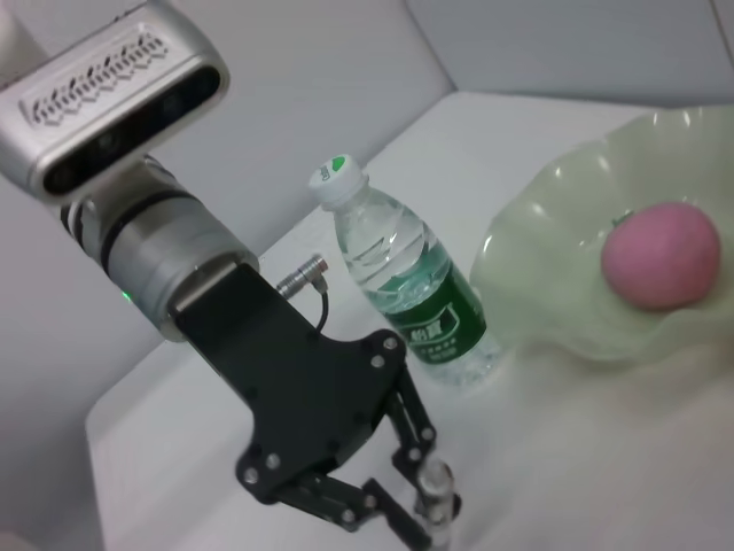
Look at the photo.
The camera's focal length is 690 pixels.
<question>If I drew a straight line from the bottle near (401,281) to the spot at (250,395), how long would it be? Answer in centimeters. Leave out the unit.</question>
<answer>16.1</answer>
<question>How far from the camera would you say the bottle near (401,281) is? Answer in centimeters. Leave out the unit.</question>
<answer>42.5</answer>
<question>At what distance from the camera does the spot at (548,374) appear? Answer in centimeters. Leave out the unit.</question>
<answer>44.1</answer>
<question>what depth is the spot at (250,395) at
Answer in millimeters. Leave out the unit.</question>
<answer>287</answer>
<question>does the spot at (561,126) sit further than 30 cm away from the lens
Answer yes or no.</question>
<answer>Yes</answer>
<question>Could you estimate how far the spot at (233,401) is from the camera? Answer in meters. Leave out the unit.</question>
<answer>0.636</answer>
